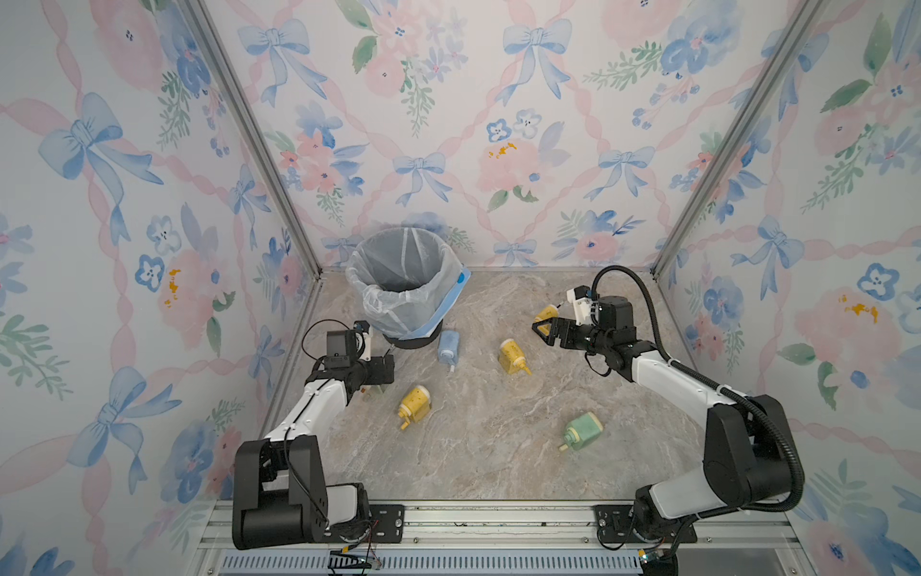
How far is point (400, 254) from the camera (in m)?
0.996
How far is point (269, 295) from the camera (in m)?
0.993
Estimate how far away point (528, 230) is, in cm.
114.8
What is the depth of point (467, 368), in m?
0.997
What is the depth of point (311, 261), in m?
1.209
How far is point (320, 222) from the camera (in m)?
1.119
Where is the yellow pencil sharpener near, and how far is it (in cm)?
(415, 406), 84.8 cm
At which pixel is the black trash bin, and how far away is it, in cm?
(406, 344), 103.4 cm
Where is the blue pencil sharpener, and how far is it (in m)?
(449, 341), 0.959 m
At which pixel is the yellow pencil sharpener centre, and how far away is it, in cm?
(511, 357), 93.2 cm
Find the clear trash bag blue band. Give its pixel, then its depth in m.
(411, 278), 1.031 m
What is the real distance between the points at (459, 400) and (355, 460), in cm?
28.7
